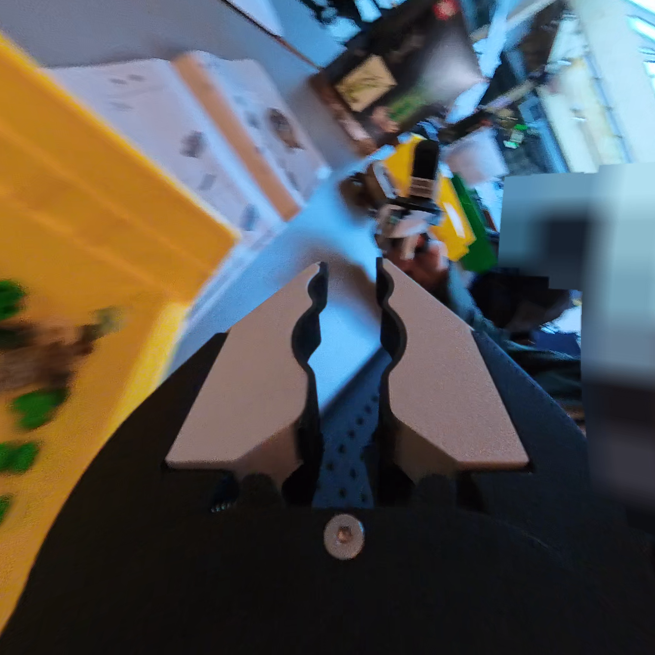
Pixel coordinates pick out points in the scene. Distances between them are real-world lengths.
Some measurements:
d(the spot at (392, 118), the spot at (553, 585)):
75.4 centimeters.
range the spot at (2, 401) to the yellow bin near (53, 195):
9.1 centimeters.
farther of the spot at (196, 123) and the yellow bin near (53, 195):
The spot at (196, 123).
